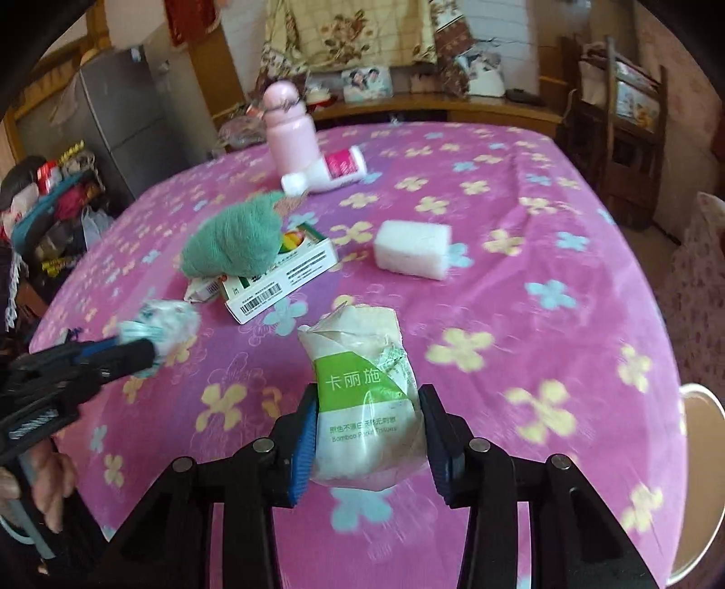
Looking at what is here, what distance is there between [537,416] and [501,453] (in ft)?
0.311

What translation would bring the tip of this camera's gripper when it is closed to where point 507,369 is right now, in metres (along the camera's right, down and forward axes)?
(0.090, -0.005, 0.033)

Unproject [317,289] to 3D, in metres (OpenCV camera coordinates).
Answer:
(-0.041, -0.028, 0.236)

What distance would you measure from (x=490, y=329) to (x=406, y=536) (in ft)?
0.471

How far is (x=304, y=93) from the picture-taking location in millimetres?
1085

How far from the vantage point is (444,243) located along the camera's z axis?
0.663 ft

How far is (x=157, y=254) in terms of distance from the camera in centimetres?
37.0

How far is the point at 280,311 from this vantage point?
228 millimetres

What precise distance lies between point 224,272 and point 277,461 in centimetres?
19.4

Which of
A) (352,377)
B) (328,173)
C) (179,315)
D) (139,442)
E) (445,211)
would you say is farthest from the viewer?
(328,173)

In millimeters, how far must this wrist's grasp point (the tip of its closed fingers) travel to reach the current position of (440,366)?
65

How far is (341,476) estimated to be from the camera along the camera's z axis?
3.65 inches

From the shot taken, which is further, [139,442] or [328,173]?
[328,173]

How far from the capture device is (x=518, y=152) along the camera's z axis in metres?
0.378

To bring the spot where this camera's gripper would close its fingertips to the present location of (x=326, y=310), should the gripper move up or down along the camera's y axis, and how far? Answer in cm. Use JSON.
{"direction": "up", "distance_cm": 4.5}

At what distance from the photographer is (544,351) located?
0.536 feet

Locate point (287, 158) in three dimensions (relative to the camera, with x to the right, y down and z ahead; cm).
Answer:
(-10.8, -22.6, 32.8)

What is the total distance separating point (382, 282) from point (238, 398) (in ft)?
0.477

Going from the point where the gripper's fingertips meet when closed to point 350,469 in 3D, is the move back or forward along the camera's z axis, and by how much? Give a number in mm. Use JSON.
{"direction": "back", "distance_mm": 36}

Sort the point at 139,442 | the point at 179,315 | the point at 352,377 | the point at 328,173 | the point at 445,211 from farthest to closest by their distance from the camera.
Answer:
the point at 328,173
the point at 445,211
the point at 139,442
the point at 179,315
the point at 352,377

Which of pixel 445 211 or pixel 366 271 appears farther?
pixel 445 211

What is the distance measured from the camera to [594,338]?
0.159 m

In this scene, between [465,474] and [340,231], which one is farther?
[340,231]

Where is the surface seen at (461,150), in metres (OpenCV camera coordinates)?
(0.163, -0.292, 0.392)

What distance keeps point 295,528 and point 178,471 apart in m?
0.100

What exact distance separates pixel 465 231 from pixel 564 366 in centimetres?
15.9

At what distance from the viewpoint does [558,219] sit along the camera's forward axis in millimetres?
247
